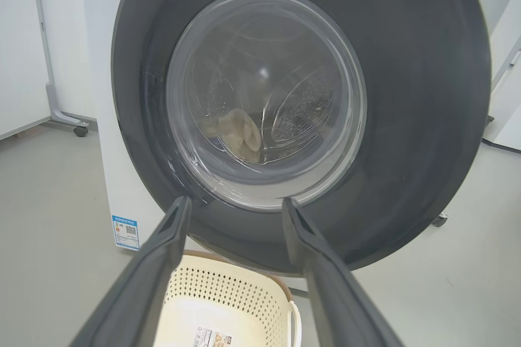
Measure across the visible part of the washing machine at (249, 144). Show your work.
Physical size ≈ 56.6 cm
Opposite edges: (101, 144), (478, 144)
Size in the image = 478 - 101 = 377 px
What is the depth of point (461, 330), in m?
0.608
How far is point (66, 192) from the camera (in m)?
0.818
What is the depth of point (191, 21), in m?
0.348
